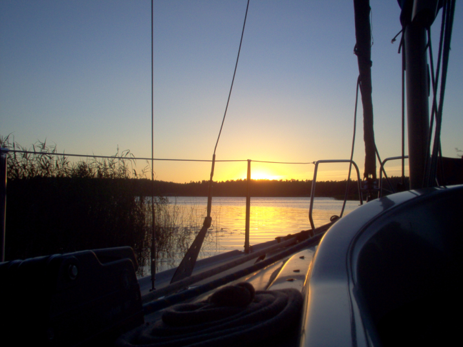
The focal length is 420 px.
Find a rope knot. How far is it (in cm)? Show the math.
Position in the image: (234, 295)
Edge pixels: (208, 300), (255, 291)
Span in the image = sqrt((255 - 208)**2 + (300 - 291)**2) = 48 px
Actual span ~ 10.0 cm
Depth = focal length * actual span / span in the image = 420 * 10.0 / 48 = 87.5 cm
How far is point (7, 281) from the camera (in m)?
0.736
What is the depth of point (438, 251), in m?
0.905
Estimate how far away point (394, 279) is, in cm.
81.1
